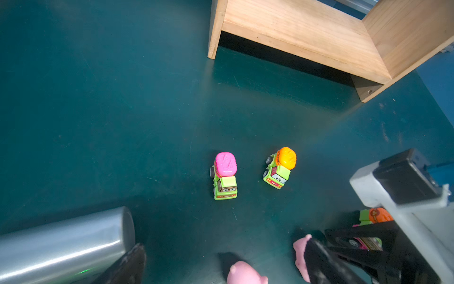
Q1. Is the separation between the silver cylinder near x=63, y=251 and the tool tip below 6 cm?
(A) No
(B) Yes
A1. A

